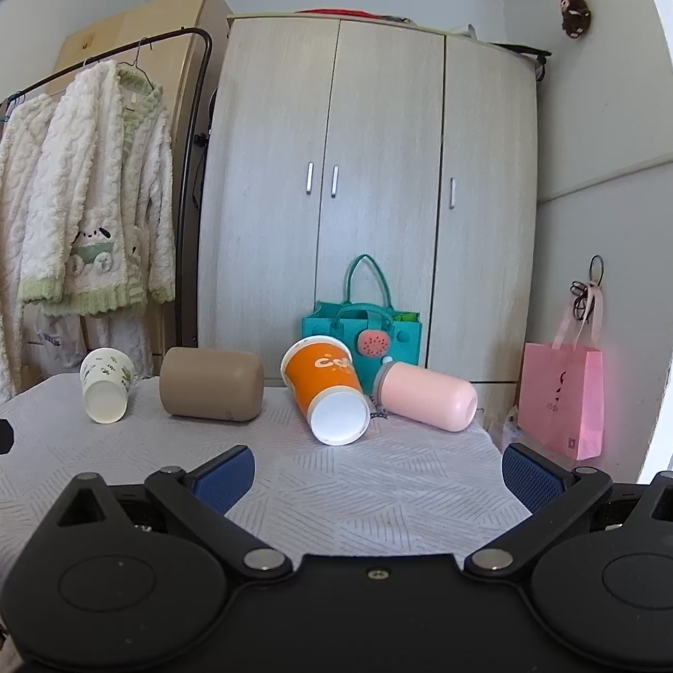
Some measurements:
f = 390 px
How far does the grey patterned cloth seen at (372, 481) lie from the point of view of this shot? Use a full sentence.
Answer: The distance from the camera to the grey patterned cloth seen at (372, 481) is 31.2 cm.
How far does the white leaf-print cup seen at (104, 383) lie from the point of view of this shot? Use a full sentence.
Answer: The distance from the camera to the white leaf-print cup seen at (104, 383) is 33.1 cm.
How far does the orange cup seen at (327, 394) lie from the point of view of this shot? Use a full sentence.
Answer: The distance from the camera to the orange cup seen at (327, 394) is 35.8 cm.
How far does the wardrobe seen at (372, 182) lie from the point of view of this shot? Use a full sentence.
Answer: The distance from the camera to the wardrobe seen at (372, 182) is 104.3 cm.
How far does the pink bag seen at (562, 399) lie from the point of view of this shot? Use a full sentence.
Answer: The distance from the camera to the pink bag seen at (562, 399) is 88.1 cm.
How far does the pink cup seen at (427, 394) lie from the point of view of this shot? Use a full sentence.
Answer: The distance from the camera to the pink cup seen at (427, 394) is 42.6 cm.
